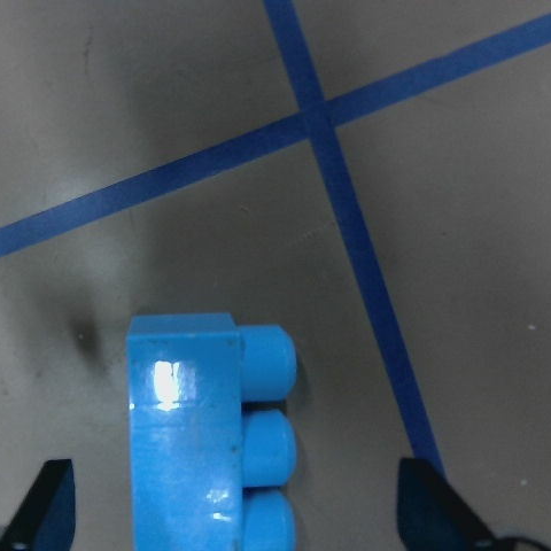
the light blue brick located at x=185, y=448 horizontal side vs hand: Left.
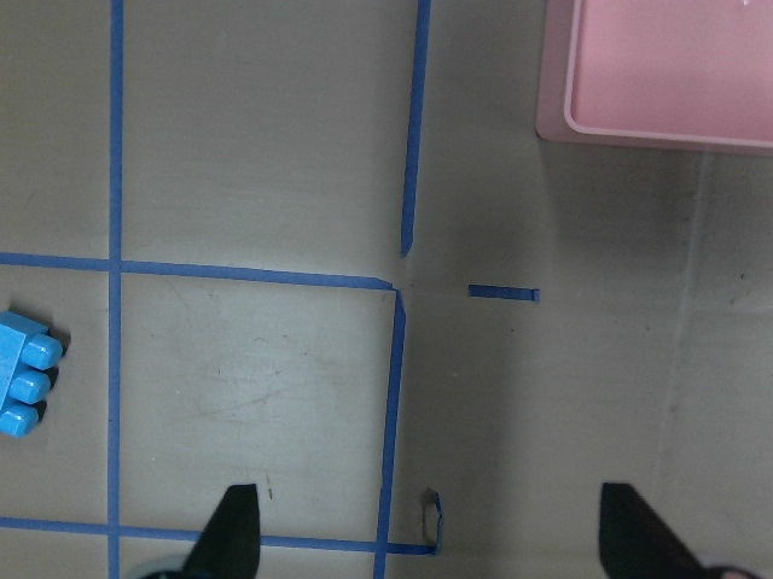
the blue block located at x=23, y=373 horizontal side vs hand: Left.
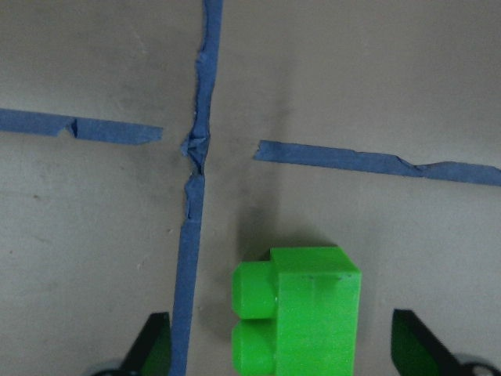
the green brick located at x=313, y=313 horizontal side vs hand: Right.
